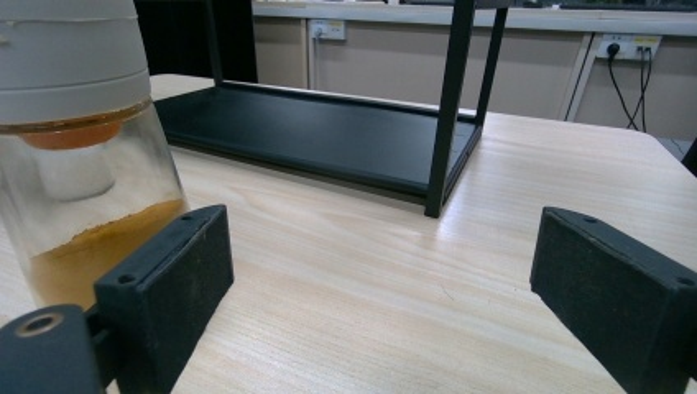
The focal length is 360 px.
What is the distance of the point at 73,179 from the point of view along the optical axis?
0.371 ft

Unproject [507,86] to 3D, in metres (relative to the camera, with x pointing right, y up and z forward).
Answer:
(0.656, 0.464, 1.460)

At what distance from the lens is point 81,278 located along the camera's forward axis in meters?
0.122

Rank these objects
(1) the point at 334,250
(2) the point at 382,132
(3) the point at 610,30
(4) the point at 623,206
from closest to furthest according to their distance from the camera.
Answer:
1. (1) the point at 334,250
2. (4) the point at 623,206
3. (2) the point at 382,132
4. (3) the point at 610,30

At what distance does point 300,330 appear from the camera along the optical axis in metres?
0.166

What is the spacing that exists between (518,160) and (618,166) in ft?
0.358

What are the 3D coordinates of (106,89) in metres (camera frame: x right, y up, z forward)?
(-0.075, 0.034, 0.110)

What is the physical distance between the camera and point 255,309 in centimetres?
17.6

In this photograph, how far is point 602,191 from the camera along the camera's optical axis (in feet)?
1.016

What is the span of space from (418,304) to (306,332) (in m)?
0.058

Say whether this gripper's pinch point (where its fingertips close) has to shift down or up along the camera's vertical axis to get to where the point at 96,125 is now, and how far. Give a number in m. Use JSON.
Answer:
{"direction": "up", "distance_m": 0.032}

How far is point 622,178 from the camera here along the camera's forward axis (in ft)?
1.108

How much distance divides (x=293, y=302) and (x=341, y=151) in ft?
0.604

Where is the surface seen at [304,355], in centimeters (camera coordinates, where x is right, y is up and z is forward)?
(-1.8, -6.8, 15.5)

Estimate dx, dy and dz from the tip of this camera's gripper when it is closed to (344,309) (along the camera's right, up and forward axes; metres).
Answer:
(-0.010, -0.047, 0.066)

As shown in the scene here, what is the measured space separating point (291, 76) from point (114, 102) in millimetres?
1872

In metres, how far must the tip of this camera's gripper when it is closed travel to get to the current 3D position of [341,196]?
0.163

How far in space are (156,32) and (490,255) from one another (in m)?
1.633

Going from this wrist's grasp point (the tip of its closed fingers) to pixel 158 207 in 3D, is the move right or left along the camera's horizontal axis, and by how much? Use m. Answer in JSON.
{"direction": "left", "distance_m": 0.079}

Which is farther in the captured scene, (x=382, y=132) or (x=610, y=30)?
(x=610, y=30)

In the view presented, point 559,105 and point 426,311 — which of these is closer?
point 426,311

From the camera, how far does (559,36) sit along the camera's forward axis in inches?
51.37

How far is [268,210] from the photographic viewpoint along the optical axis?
25.4cm

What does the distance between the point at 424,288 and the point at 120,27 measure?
0.172m

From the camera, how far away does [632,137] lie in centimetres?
45.3

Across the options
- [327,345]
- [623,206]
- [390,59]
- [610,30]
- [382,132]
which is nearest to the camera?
[327,345]
